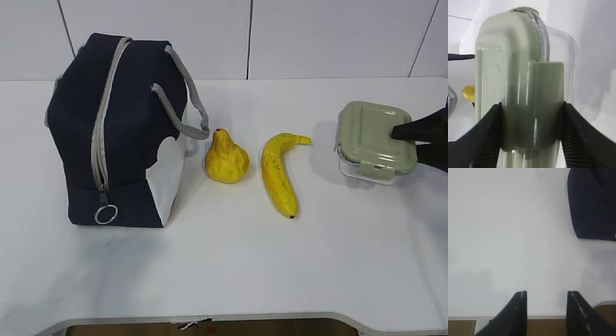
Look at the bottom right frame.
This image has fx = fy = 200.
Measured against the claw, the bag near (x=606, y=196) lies right.
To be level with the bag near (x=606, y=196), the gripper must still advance 0.22 meters.
